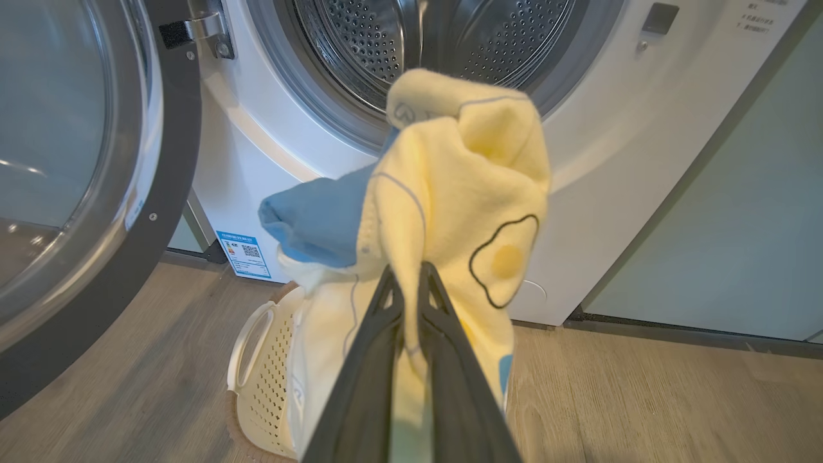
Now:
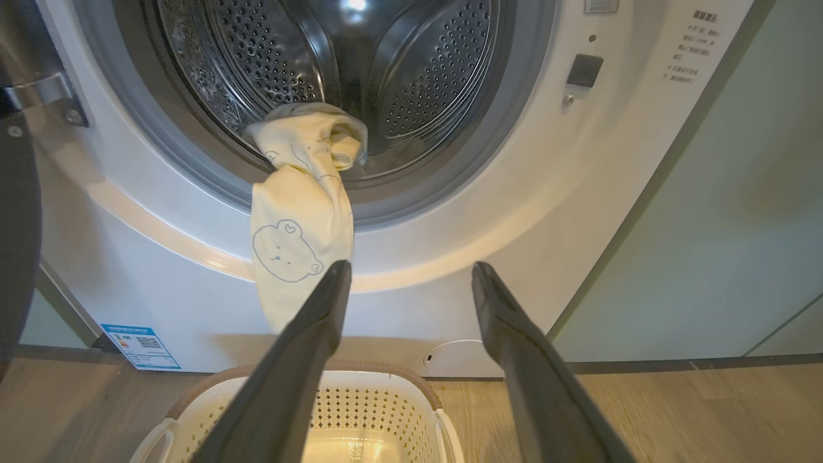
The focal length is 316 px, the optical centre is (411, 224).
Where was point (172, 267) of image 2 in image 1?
[280, 183]
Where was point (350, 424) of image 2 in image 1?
hidden
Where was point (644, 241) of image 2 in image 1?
[706, 195]
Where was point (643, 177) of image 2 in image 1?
[710, 126]
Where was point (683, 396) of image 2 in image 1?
[731, 373]
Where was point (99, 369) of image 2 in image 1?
[205, 274]
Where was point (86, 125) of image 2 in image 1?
[232, 57]
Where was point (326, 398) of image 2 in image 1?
hidden
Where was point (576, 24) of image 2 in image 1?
out of view
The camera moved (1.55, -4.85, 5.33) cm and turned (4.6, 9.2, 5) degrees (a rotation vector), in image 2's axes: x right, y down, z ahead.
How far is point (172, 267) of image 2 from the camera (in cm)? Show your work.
In image 1: (280, 183)
Lens distortion: small
Corrected for the turn = (280, 183) rotated by (-4.6, -9.2, -5) degrees = (214, 221)
Disparity in y = 221 - 267 = -46 px
Pixels from centre = 221 - 224 = -3 px
Depth = (focal length * move down - pixels from centre * move ahead) / disparity = (316 * (-4.85) - (-3) * 5.33) / (-46) = (-1532.6 - (-15.99)) / (-46) = -1516.61 / (-46) = 33.0 cm
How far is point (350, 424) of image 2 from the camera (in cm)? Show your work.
In image 1: hidden, so can't triangulate
Depth ~ 42.5 cm
